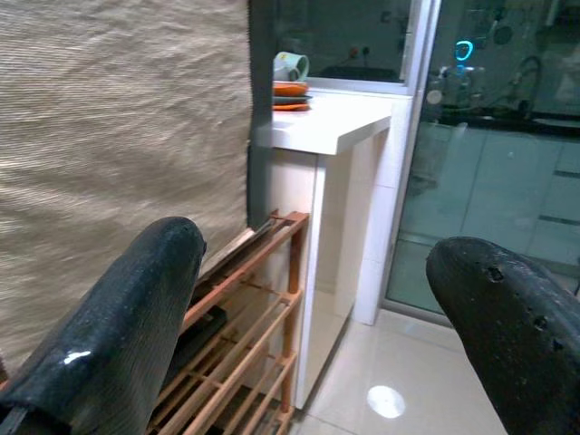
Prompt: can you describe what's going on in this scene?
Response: two black gripper fingers reach into an indoor space with a shiny pale tiled floor. there's a brown slatted rack on the left beside a white counter with some stacked dishes on it, and a kitchen area shows through a glass door on the right. a large tan textured panel fills the upper left.

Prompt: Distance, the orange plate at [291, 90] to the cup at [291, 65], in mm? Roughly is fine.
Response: 81 mm

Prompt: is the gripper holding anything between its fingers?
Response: no, nothing

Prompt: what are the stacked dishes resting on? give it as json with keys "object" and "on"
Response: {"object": "stacked dishes", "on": "white counter"}

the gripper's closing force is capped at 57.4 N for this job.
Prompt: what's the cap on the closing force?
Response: 57.4 N

